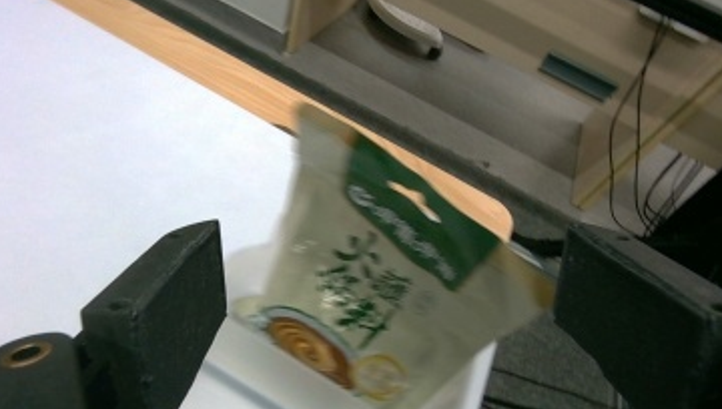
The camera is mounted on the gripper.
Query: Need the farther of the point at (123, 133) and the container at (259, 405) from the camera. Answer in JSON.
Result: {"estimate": "point at (123, 133)"}
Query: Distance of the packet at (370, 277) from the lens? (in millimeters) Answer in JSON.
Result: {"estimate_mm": 222}
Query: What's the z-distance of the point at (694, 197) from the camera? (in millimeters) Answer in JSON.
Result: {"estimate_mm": 1061}
